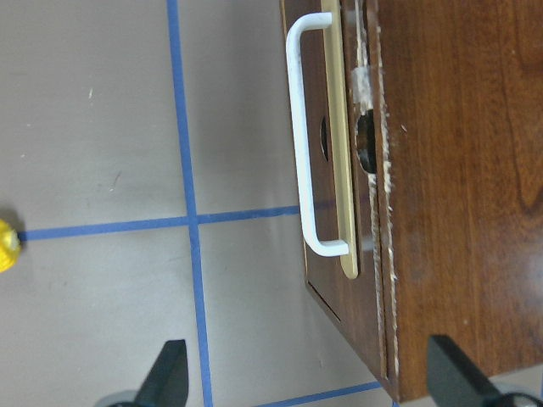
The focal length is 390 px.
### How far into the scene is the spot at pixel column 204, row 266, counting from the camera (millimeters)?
433 mm from the camera.

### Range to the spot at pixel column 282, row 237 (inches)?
Estimated at 17.6 in.

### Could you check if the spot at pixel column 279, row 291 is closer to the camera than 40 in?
Yep.

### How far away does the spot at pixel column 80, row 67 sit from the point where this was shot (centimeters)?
I'd estimate 37.5 cm.

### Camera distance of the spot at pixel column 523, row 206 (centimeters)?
25.3 cm, roughly.

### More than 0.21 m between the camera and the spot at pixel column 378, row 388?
Yep.

